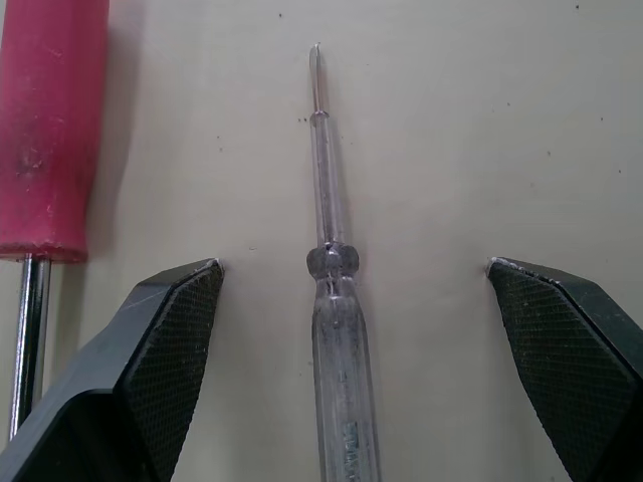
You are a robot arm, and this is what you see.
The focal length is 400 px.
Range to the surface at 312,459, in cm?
9.3

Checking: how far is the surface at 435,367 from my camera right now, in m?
0.097

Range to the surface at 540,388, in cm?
7.8

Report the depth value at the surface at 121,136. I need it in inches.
4.4

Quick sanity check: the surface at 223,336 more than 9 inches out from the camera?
No.

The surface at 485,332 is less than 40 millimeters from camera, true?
No.

